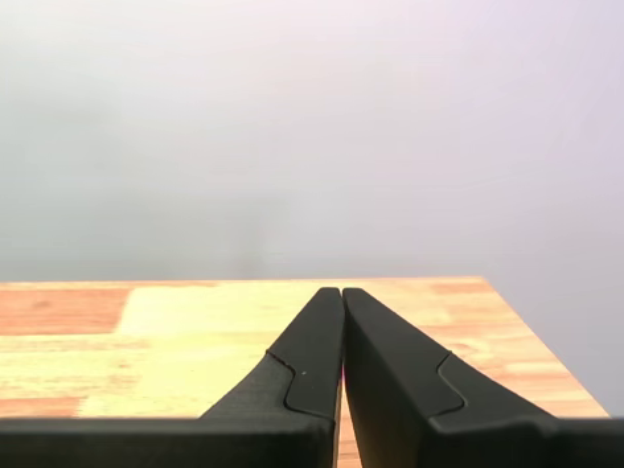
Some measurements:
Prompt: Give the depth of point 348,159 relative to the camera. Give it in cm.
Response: 101 cm.

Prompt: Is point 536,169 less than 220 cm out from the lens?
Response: Yes.

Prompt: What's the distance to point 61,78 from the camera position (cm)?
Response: 89 cm.

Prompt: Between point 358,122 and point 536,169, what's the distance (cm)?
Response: 38 cm.

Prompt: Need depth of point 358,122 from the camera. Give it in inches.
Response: 39 in.

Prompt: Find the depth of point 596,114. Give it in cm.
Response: 102 cm.

